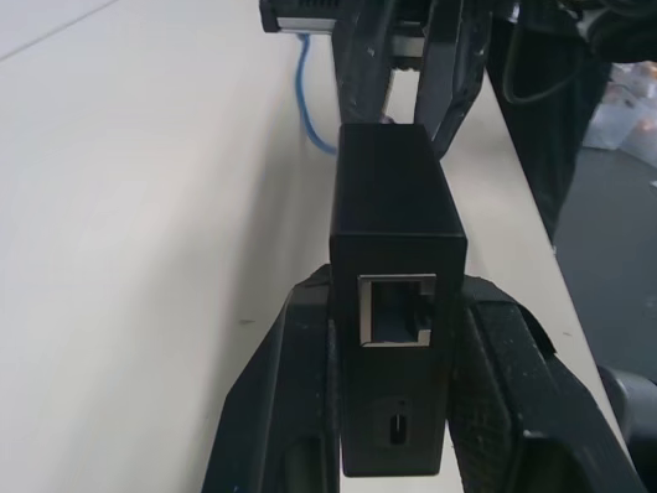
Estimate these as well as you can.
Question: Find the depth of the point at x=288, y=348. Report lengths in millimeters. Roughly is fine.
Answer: 69 millimetres

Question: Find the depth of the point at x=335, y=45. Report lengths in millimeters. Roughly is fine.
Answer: 136 millimetres

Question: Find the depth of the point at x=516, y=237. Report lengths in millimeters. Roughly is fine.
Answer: 291 millimetres

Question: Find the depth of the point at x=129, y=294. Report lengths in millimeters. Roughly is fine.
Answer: 214 millimetres

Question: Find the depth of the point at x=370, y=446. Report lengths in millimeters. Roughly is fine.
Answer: 86 millimetres

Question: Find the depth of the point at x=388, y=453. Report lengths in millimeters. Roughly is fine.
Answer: 87 millimetres

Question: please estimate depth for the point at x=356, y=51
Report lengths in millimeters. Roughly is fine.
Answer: 132 millimetres

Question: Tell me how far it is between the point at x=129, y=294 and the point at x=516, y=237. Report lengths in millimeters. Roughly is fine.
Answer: 215 millimetres

